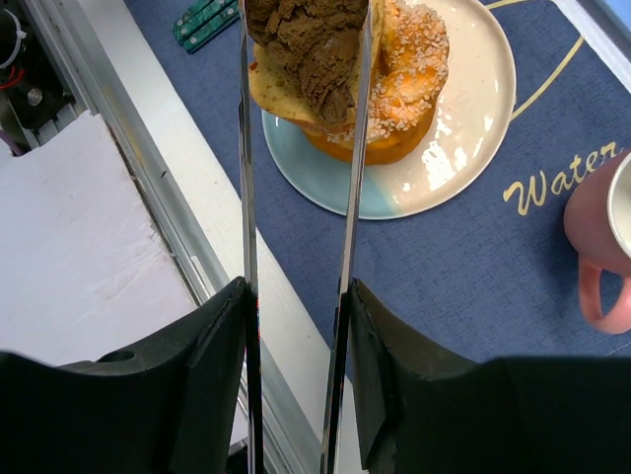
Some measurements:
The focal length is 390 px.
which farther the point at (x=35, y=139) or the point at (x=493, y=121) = point at (x=35, y=139)
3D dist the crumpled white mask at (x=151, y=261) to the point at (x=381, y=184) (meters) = Crumpled white mask not found.
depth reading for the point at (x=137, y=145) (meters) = 0.401
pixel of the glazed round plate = (x=473, y=109)
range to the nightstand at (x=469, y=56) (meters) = Not found.
